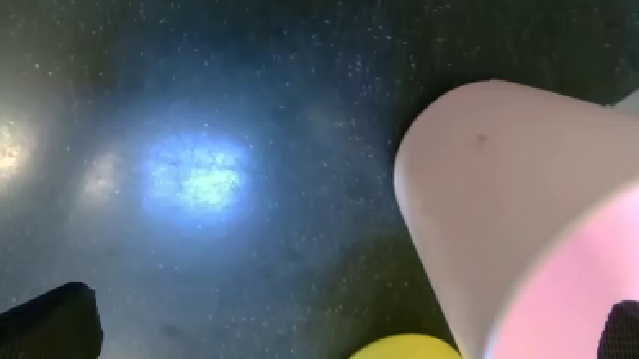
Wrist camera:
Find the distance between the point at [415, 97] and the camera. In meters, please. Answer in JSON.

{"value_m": 0.168}

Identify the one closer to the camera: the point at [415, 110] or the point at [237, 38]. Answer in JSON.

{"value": "point at [237, 38]"}

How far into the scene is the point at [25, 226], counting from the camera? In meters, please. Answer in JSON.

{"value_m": 0.156}

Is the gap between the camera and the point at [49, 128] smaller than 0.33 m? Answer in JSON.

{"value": true}

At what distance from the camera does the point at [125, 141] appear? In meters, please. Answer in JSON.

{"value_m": 0.151}

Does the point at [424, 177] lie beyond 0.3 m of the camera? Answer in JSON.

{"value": false}

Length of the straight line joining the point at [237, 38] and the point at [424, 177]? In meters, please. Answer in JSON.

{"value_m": 0.064}

